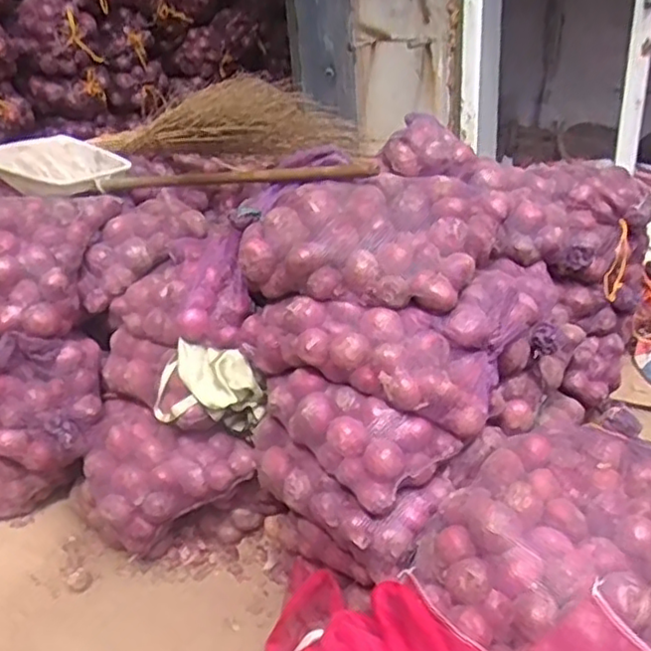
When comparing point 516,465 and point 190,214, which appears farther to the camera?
point 190,214

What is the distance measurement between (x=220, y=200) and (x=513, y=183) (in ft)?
3.57

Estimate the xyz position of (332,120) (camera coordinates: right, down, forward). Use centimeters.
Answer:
(2.0, -59.2, 197.4)

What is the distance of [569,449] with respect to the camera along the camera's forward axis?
143.7cm

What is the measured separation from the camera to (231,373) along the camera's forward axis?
1.75 meters

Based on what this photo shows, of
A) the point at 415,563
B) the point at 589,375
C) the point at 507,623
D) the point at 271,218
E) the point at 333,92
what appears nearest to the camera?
the point at 507,623

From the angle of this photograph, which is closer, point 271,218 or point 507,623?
point 507,623

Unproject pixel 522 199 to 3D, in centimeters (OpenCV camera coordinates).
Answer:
(50.4, -32.3, 174.6)

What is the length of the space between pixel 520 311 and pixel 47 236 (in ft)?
4.15

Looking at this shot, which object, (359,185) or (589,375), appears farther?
(589,375)

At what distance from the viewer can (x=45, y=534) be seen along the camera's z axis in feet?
6.77

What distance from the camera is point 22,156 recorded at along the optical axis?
216.6cm

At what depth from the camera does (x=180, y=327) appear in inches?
70.73

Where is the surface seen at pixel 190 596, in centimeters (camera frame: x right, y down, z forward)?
(-36.8, 73.8, 185.7)

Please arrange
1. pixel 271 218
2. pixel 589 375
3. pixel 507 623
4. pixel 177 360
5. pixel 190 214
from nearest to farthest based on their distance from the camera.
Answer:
pixel 507 623 → pixel 271 218 → pixel 177 360 → pixel 589 375 → pixel 190 214

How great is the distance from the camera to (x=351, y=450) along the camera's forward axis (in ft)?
4.81

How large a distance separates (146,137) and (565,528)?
1734 mm

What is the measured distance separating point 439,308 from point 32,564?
4.648 feet

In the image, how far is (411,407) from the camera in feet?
4.73

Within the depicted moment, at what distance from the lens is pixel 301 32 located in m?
2.53

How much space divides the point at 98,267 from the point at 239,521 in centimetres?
83.9

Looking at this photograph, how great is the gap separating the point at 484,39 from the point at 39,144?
1.61 metres

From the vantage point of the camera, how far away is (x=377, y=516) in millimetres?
1480
